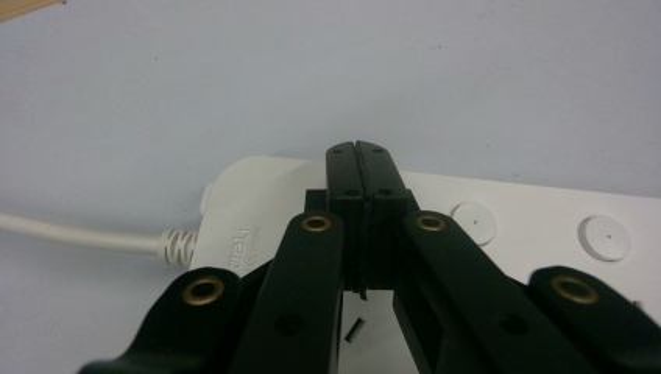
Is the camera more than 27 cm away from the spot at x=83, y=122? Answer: no
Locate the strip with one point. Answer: x=499, y=226
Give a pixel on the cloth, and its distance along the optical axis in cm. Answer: The camera can't see the cloth from here.
